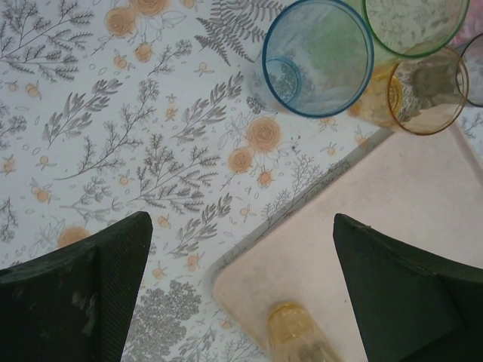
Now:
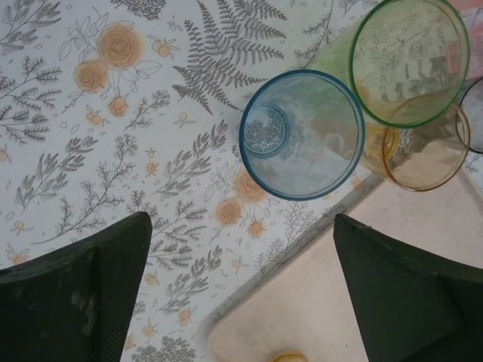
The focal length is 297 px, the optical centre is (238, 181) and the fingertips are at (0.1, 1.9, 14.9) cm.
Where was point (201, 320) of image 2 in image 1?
[209, 266]
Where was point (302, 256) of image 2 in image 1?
[307, 209]
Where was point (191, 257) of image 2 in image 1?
[202, 203]
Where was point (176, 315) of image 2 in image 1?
[184, 260]
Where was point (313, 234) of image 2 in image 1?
[318, 188]
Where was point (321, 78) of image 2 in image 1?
[330, 4]
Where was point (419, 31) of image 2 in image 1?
out of view
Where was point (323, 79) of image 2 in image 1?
[331, 5]
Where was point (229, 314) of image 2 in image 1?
[234, 262]
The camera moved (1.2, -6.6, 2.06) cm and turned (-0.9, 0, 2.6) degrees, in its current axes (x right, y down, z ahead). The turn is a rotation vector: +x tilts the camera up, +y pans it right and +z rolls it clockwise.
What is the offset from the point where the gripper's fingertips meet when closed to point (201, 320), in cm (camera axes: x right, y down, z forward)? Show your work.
In image 1: (209, 266)
Lens distortion: small
Without the rotation = (209, 266) rotated by (0.9, 0, -2.6) degrees = (213, 262)
Parallax in y = 262 − 320 = -58 px
Pixels from centre = 262 − 181 = 81 px
Depth = (focal length × move down − pixels from centre × move ahead) / parallax = (297 × (-6.6) − 81 × 2.06) / (-58) = (-1960.2 − 166.86) / (-58) = -2127.06 / (-58) = 36.7 cm
Right of the camera = (x − centre x) × depth / focal length = (201 − 238) × 36.7 / 297 = -4.6 cm
Down from the camera = (y − centre y) × depth / focal length = (320 − 181) × 36.7 / 297 = 17.2 cm
Offset = (right, down, depth) − fingertips = (-4.6, 17.2, 36.7) − (0.1, 1.9, 14.9) = (-4.7, 15.3, 21.8) cm
Would the fingertips close on that exact spot? no
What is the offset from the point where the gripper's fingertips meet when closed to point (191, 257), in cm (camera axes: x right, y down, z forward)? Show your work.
In image 1: (202, 203)
Lens distortion: small
Without the rotation = (202, 203) rotated by (0.9, 0, -2.6) degrees = (203, 200)
Parallax in y = 200 − 257 = -57 px
Pixels from centre = 200 − 181 = 19 px
Depth = (focal length × move down − pixels from centre × move ahead) / parallax = (297 × (-6.6) − 19 × 2.06) / (-57) = (-1960.2 − 39.14) / (-57) = -1999.34 / (-57) = 35.1 cm
Right of the camera = (x − centre x) × depth / focal length = (191 − 238) × 35.1 / 297 = -5.6 cm
Down from the camera = (y − centre y) × depth / focal length = (257 − 181) × 35.1 / 297 = 9.0 cm
Offset = (right, down, depth) − fingertips = (-5.6, 9.0, 35.1) − (0.1, 1.9, 14.9) = (-5.7, 7.1, 20.2) cm
Would the fingertips close on that exact spot? no
